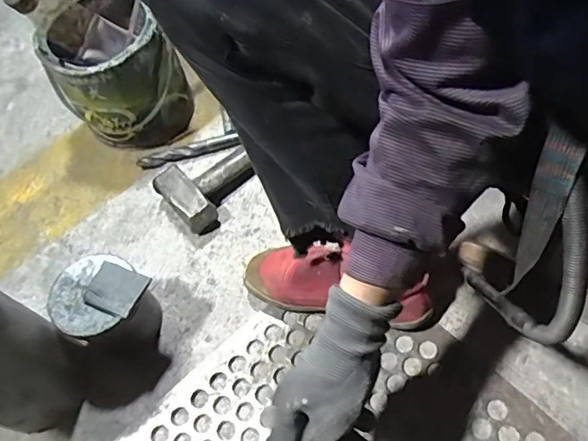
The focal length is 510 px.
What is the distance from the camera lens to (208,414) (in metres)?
0.56

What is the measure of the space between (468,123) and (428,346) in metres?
0.31

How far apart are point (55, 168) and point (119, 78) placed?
17.7 centimetres

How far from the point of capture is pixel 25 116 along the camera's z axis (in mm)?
786

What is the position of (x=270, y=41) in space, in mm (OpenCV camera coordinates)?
(-15, -118, 345)

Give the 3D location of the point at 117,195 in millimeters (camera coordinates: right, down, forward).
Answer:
(-238, -33, 720)

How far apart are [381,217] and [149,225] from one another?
0.43 meters

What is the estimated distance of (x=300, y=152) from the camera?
415mm

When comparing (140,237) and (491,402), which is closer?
(491,402)

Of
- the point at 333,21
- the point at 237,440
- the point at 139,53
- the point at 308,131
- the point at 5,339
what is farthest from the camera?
the point at 139,53

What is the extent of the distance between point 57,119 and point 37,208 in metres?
0.15

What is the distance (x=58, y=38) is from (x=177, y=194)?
0.24 meters

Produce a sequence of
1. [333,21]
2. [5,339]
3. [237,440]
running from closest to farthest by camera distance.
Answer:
[333,21] → [5,339] → [237,440]

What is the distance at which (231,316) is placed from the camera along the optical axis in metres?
0.61

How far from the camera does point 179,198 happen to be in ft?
2.14

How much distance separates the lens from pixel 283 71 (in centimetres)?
36.0

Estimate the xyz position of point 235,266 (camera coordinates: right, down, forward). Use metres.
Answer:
(-0.071, 0.057, 0.646)

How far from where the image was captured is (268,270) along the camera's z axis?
23.44 inches

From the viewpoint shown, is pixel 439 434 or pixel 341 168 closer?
pixel 341 168

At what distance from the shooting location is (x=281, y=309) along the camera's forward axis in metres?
0.61

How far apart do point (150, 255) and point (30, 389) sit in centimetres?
20.8

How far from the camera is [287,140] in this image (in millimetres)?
406

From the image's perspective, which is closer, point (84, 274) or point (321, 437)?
point (321, 437)
